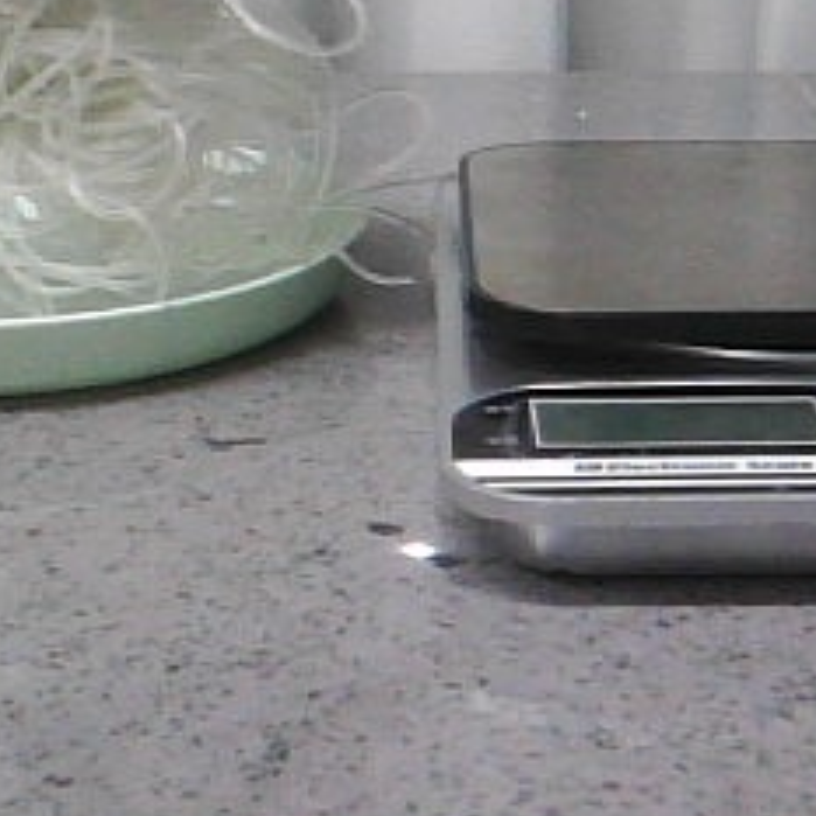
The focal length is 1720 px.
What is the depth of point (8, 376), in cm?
37.3
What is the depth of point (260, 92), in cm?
38.9
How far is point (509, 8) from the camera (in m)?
0.752
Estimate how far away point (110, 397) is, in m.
0.384
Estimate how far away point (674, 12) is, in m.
0.824
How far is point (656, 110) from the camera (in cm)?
84.5
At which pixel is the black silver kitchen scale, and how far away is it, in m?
(765, 351), 0.340 m
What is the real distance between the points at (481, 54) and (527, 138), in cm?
4.2
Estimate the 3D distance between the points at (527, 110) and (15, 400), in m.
0.438
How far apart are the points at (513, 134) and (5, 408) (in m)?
0.440
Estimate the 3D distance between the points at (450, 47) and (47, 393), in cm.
44.2
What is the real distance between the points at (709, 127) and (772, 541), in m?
0.577
